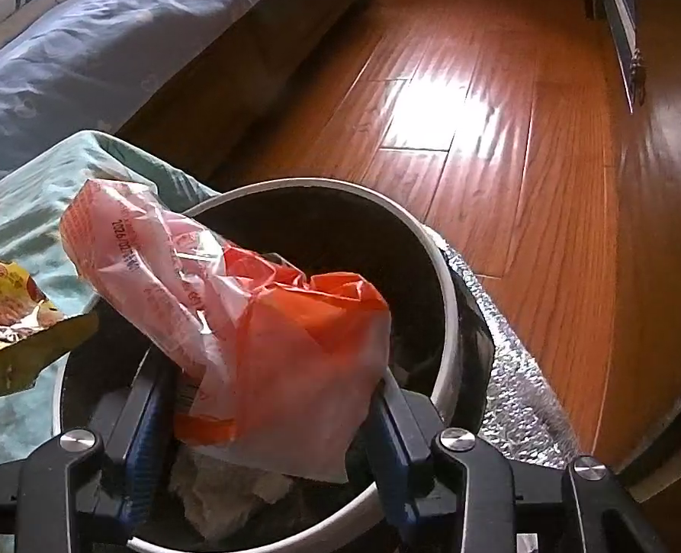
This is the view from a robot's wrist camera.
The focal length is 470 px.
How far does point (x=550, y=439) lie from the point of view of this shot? about 37.5 centimetres
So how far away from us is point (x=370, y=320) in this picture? about 10.3 centimetres
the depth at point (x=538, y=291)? about 70.0 centimetres
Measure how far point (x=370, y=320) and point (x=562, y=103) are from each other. about 106.1 centimetres
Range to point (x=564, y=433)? about 37.4 centimetres
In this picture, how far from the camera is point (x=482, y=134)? about 96.1 centimetres
